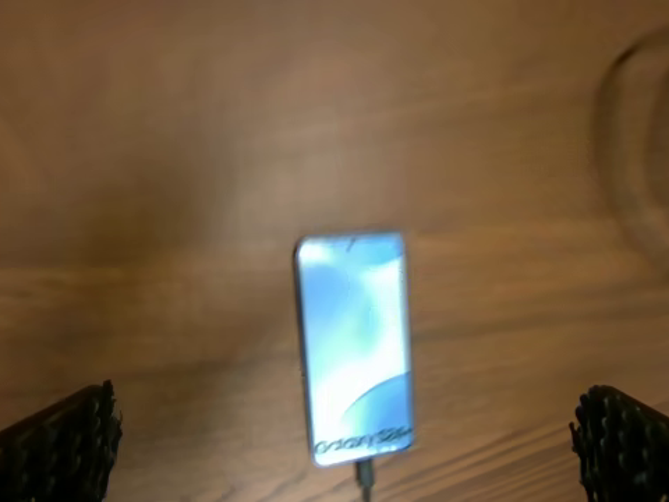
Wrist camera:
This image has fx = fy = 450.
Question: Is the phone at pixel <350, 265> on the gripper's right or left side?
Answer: right

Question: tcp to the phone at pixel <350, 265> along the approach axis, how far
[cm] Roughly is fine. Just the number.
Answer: 20

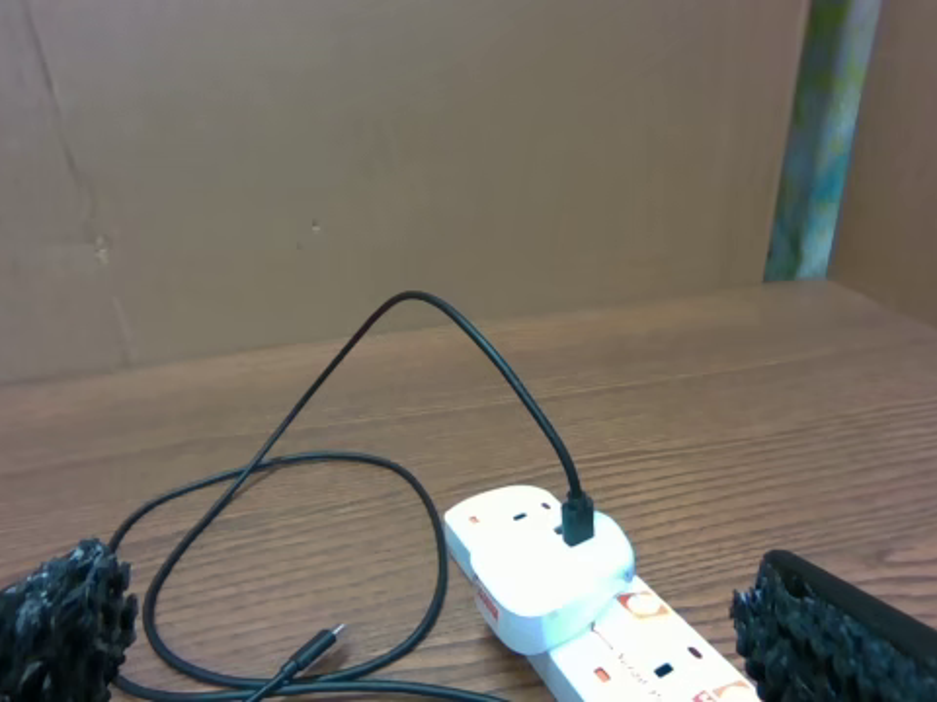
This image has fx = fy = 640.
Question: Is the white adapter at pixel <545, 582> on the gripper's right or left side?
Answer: right

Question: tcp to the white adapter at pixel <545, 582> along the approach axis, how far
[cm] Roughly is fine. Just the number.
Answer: 12

